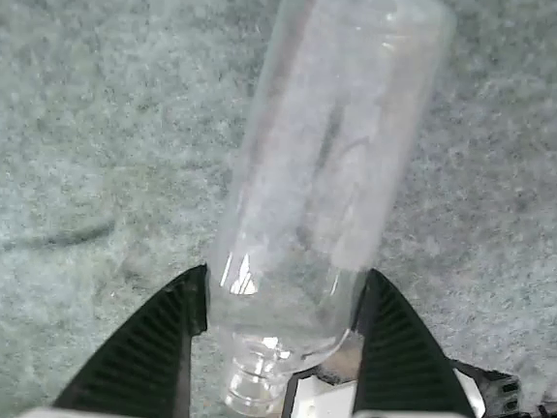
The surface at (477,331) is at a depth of 224 millimeters.
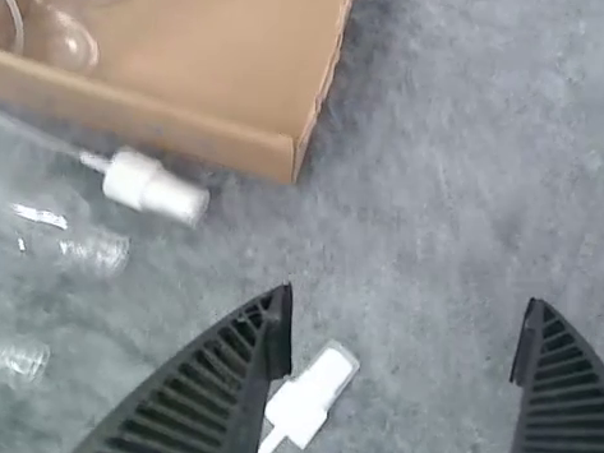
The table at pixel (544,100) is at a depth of 273 millimeters.
